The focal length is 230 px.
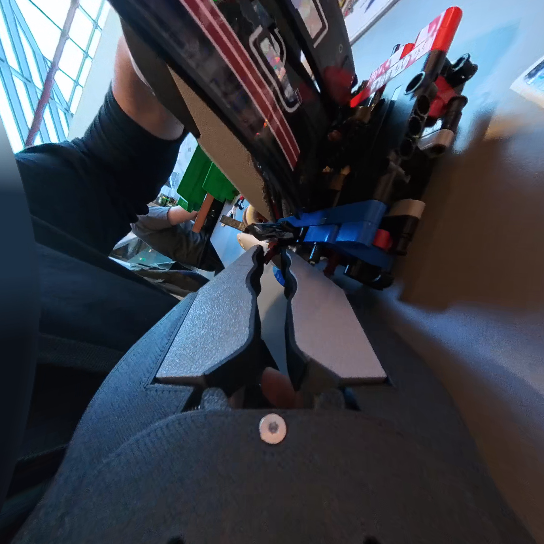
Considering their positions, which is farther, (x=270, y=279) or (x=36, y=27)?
(x=36, y=27)

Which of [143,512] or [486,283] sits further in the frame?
[486,283]

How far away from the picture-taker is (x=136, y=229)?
1370mm

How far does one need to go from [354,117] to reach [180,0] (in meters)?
0.071

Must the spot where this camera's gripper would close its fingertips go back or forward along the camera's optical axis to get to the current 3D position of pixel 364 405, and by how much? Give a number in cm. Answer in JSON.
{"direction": "back", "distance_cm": 9.5}

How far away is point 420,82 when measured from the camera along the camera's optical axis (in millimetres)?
81

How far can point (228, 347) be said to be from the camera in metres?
0.072

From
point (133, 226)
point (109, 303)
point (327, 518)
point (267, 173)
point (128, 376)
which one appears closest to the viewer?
point (327, 518)

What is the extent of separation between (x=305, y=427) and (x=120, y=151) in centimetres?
34.8

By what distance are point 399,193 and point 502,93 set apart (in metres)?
0.068

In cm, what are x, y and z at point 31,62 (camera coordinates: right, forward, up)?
(-433.5, 410.6, 377.4)

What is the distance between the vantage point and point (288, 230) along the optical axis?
0.124m

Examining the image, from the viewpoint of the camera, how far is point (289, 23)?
0.072 metres

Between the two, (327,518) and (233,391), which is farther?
(233,391)

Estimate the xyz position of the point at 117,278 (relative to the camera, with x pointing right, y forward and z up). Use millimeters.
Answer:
(-165, 244, -7)

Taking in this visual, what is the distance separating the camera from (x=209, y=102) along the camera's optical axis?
6.5 centimetres

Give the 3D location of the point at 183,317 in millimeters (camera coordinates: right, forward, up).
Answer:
(-32, 83, -17)

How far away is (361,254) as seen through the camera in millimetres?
95

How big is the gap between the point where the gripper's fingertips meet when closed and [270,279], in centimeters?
10.4

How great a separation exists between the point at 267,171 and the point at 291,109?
0.023m

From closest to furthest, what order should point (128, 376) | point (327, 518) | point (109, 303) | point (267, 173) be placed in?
1. point (327, 518)
2. point (128, 376)
3. point (267, 173)
4. point (109, 303)

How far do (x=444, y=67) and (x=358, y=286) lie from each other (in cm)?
10.5

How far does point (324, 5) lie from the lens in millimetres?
74

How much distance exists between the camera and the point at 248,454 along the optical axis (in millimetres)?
46

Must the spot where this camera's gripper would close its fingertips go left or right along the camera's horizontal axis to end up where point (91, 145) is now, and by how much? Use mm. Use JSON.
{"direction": "left", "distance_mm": 223}

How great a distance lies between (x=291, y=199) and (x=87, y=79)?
20.435ft

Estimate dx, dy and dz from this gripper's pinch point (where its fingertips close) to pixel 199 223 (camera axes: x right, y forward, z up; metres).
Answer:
(-0.297, 0.780, 0.183)
